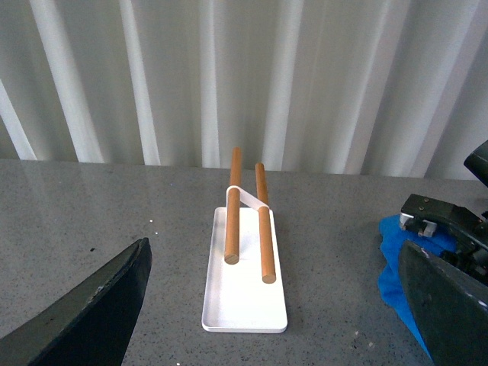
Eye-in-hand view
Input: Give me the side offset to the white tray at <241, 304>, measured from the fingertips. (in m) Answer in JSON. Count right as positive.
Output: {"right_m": -0.012}
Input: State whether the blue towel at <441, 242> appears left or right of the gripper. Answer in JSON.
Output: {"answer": "right"}
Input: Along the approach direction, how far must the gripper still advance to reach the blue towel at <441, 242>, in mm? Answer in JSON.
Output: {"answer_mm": 240}
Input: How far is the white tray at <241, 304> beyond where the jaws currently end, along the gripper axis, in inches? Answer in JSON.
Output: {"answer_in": 7.5}
